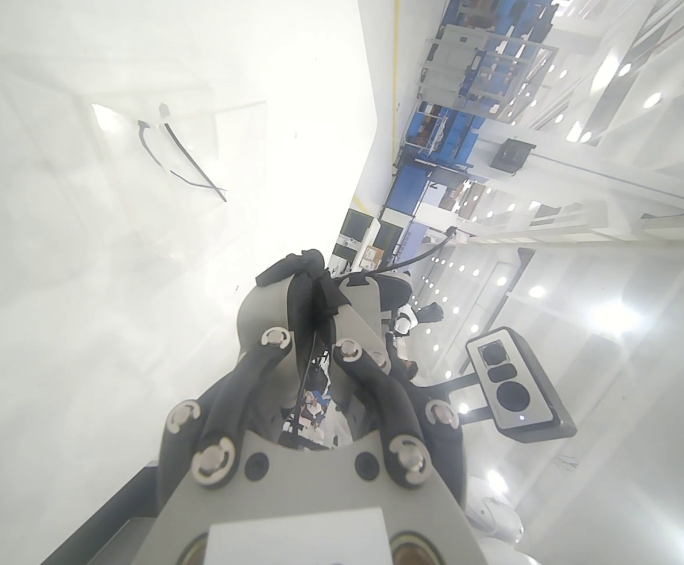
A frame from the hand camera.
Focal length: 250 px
Query: In this photo, does the surface at (492, 293) lie less than 8.5 metres from the point the shot was taken from?
A) No
B) Yes
Result: B)
Query: What's the distance from my viewpoint to the surface at (534, 285)?
A) 2.8 metres
B) 5.1 metres
Result: B)
Query: Which is more close to camera, the surface at (599, 362) or the surface at (184, 175)?
A) the surface at (184, 175)
B) the surface at (599, 362)
Result: A)
